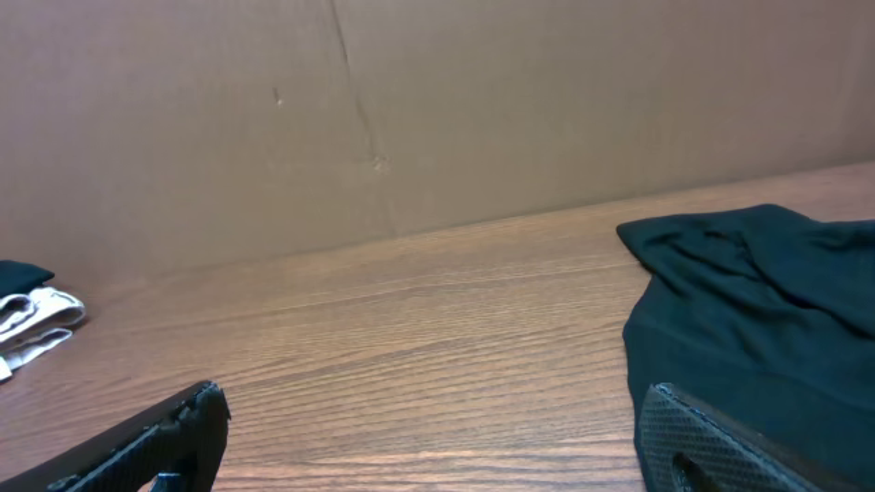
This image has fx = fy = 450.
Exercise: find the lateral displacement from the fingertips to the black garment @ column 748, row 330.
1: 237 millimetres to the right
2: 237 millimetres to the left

1

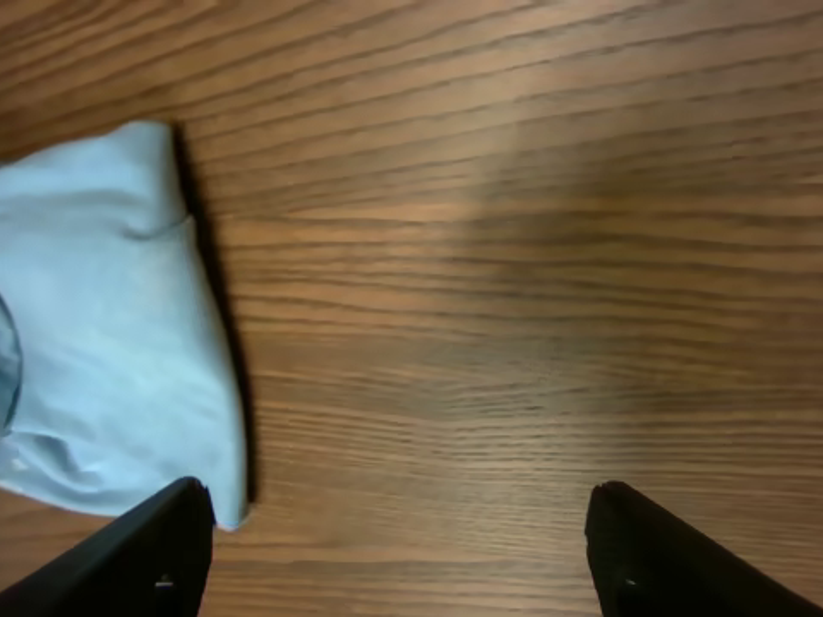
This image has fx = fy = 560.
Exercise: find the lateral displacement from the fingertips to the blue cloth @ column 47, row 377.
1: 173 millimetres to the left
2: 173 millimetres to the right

1

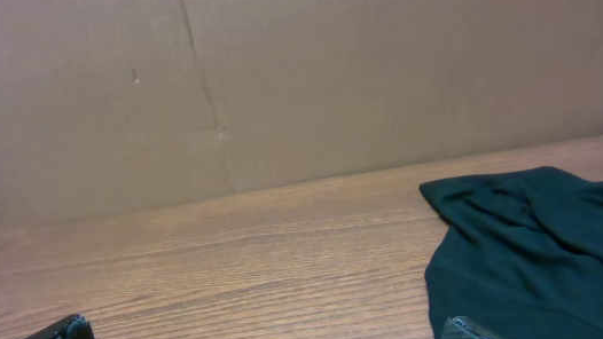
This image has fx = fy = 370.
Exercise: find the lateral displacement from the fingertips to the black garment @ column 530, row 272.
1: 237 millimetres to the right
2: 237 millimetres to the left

1

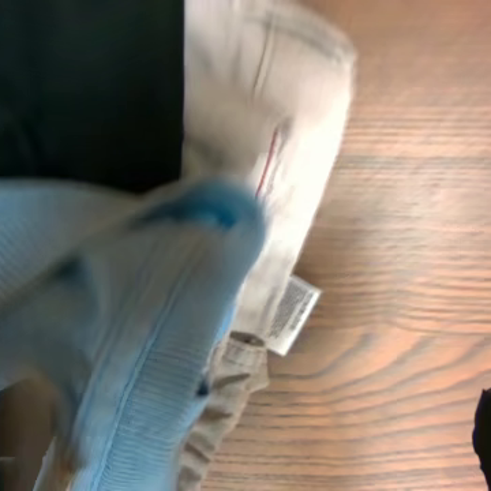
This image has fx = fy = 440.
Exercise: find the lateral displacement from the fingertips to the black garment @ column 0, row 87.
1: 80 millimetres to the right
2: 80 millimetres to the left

2

